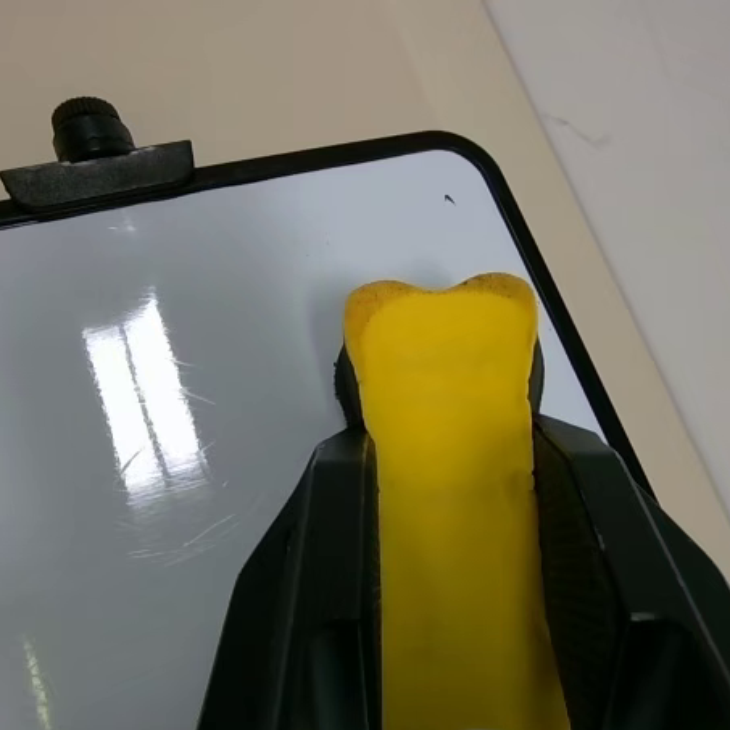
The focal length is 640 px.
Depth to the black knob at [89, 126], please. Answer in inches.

4.1 in.

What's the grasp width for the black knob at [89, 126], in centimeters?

1.1 cm.

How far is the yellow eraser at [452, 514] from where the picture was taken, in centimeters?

8.9 cm.

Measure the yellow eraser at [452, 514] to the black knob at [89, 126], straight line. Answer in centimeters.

8.5 cm.

